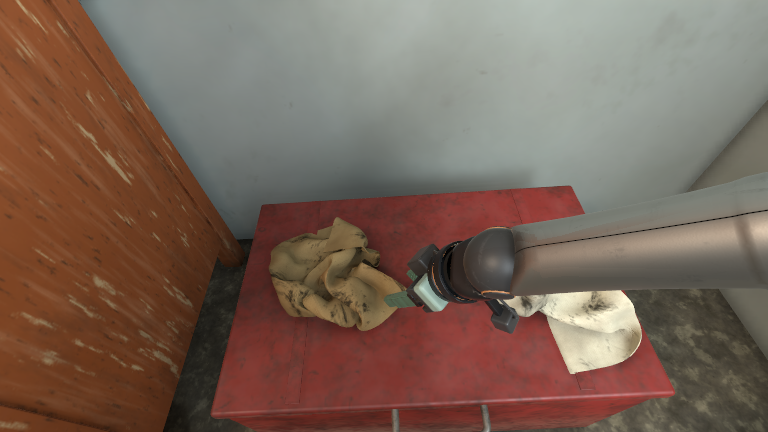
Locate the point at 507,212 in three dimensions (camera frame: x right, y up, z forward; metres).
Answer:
(0.234, 0.007, 0.672)

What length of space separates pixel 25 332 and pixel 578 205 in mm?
839

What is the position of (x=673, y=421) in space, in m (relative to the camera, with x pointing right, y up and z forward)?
(0.567, -0.403, 0.694)

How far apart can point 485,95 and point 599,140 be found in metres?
0.306

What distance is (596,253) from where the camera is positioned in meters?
0.246

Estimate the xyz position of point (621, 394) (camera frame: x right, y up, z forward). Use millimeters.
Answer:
(315, -237, 470)

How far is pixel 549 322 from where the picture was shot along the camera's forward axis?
0.533m

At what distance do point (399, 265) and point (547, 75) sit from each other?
1.480 ft

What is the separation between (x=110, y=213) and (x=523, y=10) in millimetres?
724

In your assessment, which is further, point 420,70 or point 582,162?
point 582,162

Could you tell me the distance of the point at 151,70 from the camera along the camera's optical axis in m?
0.634

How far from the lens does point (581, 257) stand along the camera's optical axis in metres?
0.254

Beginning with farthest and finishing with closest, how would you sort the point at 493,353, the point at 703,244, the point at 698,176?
the point at 698,176, the point at 493,353, the point at 703,244

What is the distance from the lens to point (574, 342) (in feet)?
1.668

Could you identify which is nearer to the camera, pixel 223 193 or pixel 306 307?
pixel 306 307

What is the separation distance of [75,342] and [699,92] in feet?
3.737

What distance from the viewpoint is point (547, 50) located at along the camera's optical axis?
2.060 ft

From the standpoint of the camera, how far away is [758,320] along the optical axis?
76.7 cm

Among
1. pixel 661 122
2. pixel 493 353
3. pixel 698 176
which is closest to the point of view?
pixel 493 353

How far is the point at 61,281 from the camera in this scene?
45.4 centimetres

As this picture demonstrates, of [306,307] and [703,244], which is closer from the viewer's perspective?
[703,244]

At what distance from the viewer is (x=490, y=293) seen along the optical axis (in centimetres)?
32.3

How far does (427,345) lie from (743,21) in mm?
757
